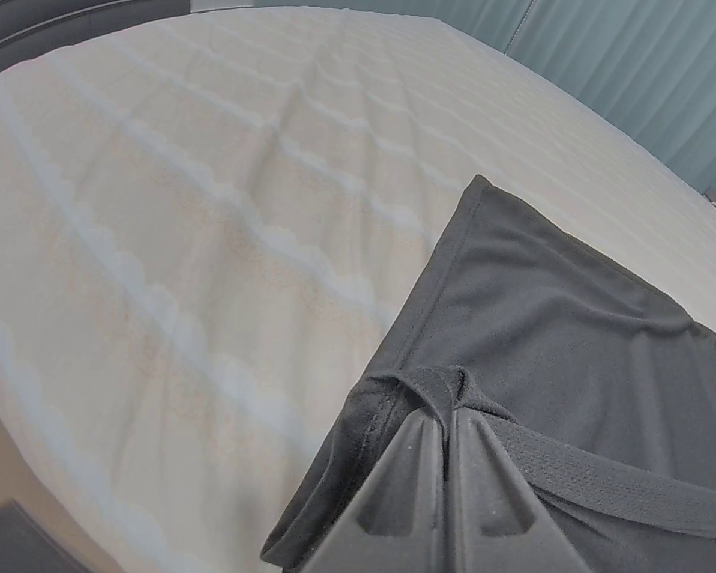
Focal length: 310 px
How much farther from the camera is the spot at pixel (607, 149) than the spot at pixel (577, 403) in m? Digits only.
0.384

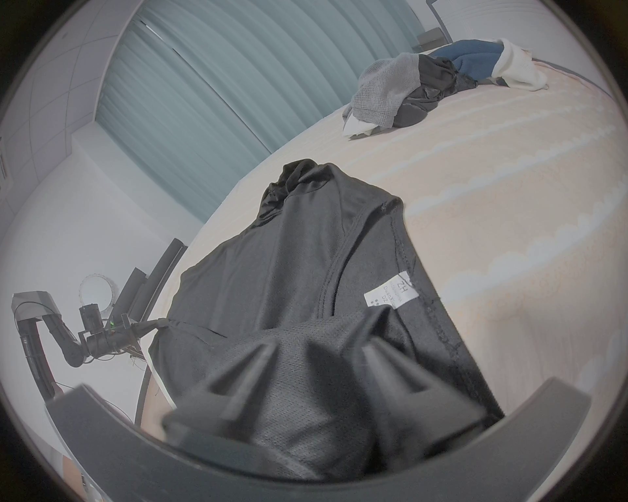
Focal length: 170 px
How much farther from the camera is the spot at pixel (282, 203) than the spot at pixel (439, 251) in m? Digits only.
0.184

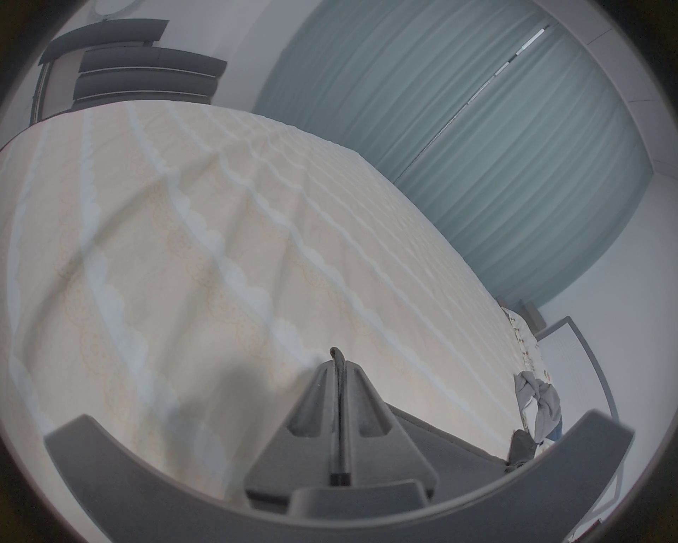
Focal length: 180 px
How much farther from the camera is the spot at pixel (436, 409) than the spot at pixel (188, 217) in m? Digits only.
0.029

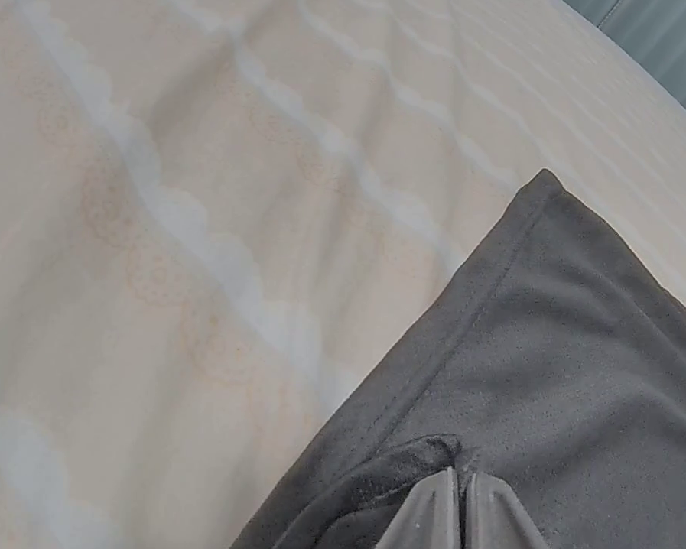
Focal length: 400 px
How much farther from the camera is the spot at pixel (121, 63) than the spot at pixel (190, 337) in m? Digits only.
0.052

